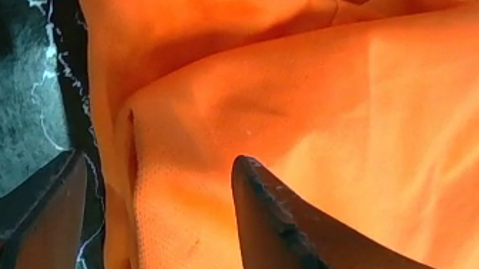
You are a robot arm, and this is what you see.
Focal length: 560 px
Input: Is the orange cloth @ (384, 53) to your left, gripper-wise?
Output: No
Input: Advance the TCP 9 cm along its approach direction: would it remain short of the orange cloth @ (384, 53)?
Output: No
